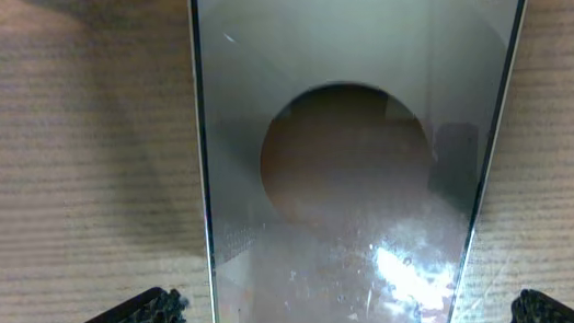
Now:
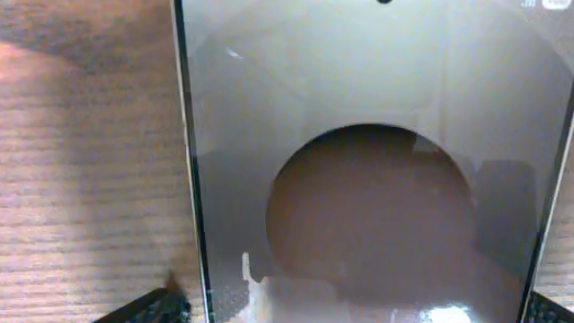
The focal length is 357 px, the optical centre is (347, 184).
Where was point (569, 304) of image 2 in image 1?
[500, 238]
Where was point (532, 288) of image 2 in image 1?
[471, 224]
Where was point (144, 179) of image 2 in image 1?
[141, 125]
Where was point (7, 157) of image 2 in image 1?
[16, 102]
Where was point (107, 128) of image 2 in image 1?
[109, 79]
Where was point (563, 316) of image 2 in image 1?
on the gripper
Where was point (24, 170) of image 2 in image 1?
[32, 115]
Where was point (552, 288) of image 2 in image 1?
[487, 224]
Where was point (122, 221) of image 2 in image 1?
[121, 163]
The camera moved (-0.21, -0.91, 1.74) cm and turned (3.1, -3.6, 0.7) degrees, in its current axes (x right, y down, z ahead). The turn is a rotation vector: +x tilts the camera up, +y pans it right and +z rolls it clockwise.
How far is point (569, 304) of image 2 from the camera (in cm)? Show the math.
Match in image 1: (500, 238)
Lens distortion: small
With the camera's turn undone = (500, 238) rotated by (-3.1, 3.6, -0.7) degrees = (530, 258)
Parallax in y = 258 - 304 = -46 px
Pixels from centre = 258 - 184 = 74 px
Depth = (focal length * move down - pixels from centre * move ahead) / parallax = (357 * (-0.91) - 74 * 1.74) / (-46) = (-324.87 - 128.76) / (-46) = -453.63 / (-46) = 9.9 cm
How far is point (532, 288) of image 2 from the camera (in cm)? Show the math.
Match in image 1: (471, 224)
Lens distortion: small
With the camera's turn undone = (471, 224) rotated by (-3.1, 3.6, -0.7) degrees = (498, 243)
Parallax in y = 243 - 288 = -45 px
Pixels from centre = 243 - 184 = 59 px
Depth = (focal length * move down - pixels from centre * move ahead) / parallax = (357 * (-0.91) - 59 * 1.74) / (-45) = (-324.87 - 102.66) / (-45) = -427.53 / (-45) = 9.5 cm
